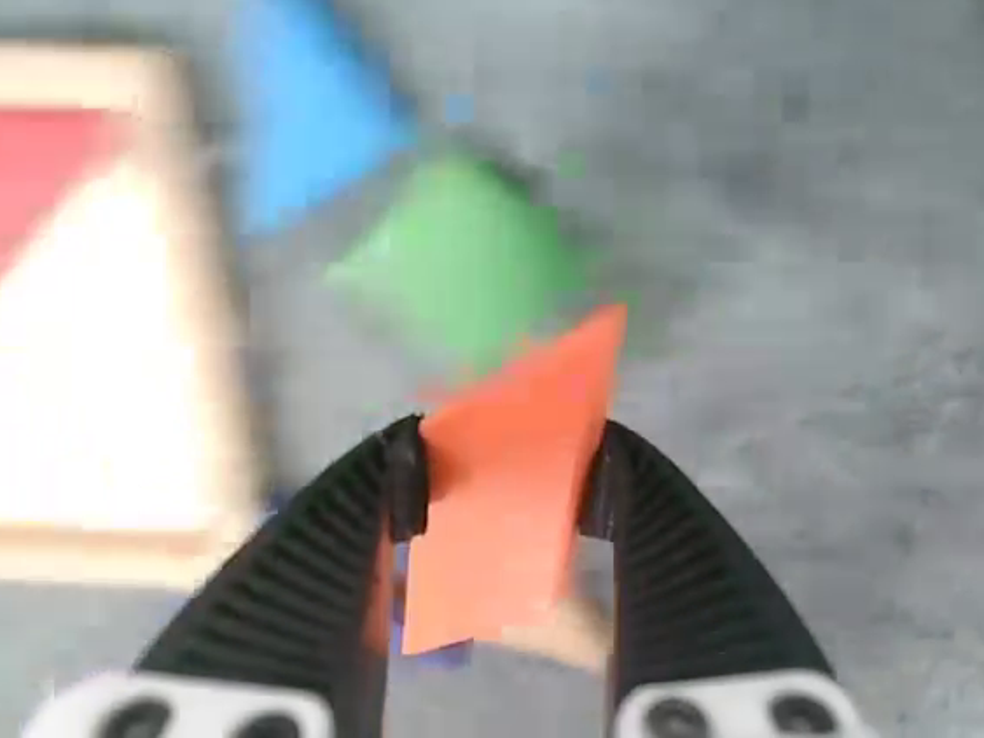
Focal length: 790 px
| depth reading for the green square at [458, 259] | 0.157 m. |
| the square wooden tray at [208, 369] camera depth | 0.168 m. |
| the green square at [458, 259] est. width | 0.038 m. |
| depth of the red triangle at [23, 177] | 0.150 m. |
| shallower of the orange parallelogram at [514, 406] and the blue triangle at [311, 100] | The orange parallelogram. |
